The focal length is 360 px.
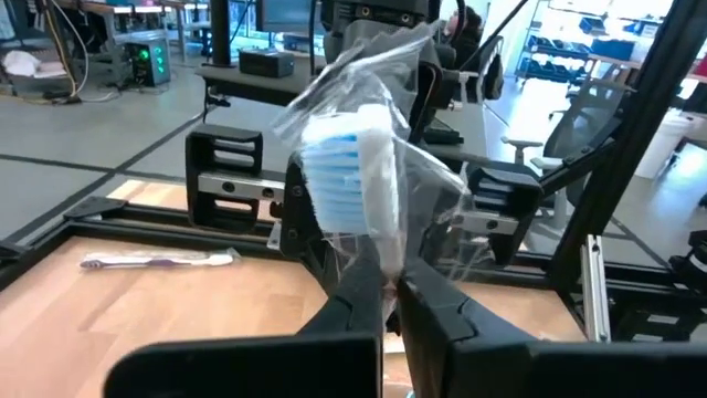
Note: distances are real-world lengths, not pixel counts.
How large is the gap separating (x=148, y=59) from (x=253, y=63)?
394.5 cm

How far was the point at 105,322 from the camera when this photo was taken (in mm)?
388

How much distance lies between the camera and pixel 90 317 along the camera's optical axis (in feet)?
1.28

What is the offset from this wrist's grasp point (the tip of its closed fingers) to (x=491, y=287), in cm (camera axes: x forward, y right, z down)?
(41.6, 18.8, 10.7)

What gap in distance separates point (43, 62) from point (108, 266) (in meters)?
4.40

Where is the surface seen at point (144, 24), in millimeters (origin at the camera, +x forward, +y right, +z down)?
(4309, -2583, -2161)

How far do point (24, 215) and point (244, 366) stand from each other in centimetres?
254.0

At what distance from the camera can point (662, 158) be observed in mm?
3403

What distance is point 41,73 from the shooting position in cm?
346.2

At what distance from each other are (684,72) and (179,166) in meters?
2.74

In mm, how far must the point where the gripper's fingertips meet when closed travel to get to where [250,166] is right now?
114

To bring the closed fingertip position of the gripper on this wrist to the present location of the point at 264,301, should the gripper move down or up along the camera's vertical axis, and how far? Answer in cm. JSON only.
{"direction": "down", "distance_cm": 10.4}

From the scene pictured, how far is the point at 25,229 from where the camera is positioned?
69.64 inches

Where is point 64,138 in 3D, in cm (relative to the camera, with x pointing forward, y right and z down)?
(273.3, -225.3, -49.3)

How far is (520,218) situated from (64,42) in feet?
15.62

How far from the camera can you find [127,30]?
4107 mm

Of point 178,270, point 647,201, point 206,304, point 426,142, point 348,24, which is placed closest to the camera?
point 348,24

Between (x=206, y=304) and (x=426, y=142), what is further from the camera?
(x=426, y=142)

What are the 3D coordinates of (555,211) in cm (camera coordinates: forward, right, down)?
(182.1, 101.7, 4.6)

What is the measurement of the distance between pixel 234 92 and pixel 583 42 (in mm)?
4573

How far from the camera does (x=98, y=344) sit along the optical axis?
1.198 feet

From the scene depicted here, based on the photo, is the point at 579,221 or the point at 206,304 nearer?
the point at 206,304

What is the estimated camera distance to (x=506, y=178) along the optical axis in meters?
0.18

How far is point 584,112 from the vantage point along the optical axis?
2.04 meters

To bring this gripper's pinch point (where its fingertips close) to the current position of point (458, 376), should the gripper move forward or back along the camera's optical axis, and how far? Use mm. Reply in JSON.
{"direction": "back", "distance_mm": 54}

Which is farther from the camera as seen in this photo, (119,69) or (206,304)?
(119,69)

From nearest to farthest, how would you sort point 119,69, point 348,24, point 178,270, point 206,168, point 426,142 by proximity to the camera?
1. point 206,168
2. point 348,24
3. point 178,270
4. point 426,142
5. point 119,69
